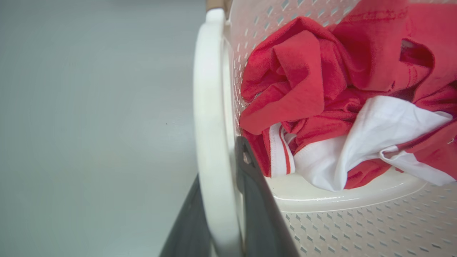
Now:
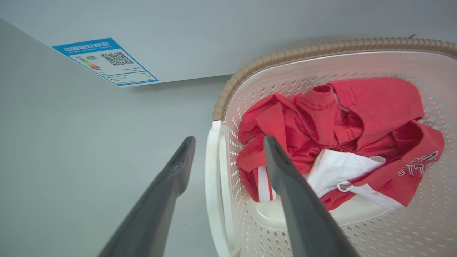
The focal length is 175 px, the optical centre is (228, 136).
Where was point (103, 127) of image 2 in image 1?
[54, 34]
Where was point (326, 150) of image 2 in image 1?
moved
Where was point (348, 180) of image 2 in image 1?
moved
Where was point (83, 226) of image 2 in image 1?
[49, 155]
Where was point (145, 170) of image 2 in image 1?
[114, 85]
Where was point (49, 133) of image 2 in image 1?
out of view
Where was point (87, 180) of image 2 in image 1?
[45, 102]
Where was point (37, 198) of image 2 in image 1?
out of view
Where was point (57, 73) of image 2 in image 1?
out of view
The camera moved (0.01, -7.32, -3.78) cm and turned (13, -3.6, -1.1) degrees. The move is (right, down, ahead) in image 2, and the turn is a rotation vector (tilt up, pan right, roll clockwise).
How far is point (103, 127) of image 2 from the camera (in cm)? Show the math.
Same point in image 1: (54, 34)
Lens distortion: too large to triangulate
Depth by eye ≈ 30.1 cm
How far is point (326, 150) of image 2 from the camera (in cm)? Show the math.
Same point in image 1: it moved, so can't triangulate
Depth by eye ≈ 18.6 cm
